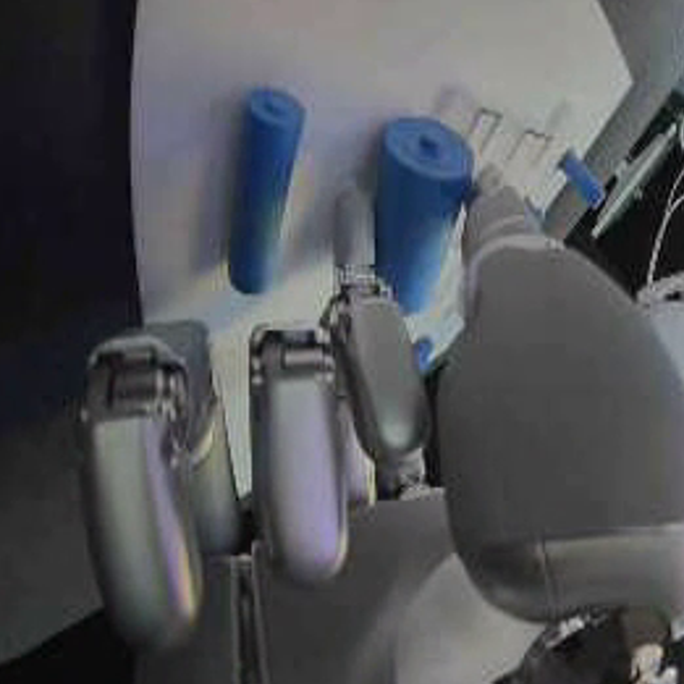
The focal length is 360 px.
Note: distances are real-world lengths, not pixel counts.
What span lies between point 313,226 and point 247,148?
5.2 centimetres

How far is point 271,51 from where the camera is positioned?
0.236ft

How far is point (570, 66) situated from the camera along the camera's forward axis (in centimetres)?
14.1

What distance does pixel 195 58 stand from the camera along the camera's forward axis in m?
0.064

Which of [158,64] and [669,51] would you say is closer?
[158,64]

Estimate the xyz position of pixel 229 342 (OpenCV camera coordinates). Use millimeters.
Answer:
(-48, 1, 149)

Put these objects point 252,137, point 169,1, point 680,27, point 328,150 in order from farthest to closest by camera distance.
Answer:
1. point 680,27
2. point 328,150
3. point 252,137
4. point 169,1

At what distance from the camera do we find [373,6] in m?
0.074

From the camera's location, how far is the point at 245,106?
0.079 metres

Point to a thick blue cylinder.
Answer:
[420, 210]

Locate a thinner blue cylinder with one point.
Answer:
(260, 187)

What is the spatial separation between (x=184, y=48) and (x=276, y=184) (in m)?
0.033

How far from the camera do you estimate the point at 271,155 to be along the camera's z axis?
77 mm

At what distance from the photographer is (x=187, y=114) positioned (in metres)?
0.072

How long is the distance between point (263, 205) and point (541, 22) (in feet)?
0.424

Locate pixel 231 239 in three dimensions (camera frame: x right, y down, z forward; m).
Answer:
(-0.032, -0.022, 0.098)

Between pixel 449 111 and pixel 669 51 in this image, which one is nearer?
pixel 449 111

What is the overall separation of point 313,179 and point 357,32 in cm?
4.1

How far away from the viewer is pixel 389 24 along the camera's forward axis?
0.264ft
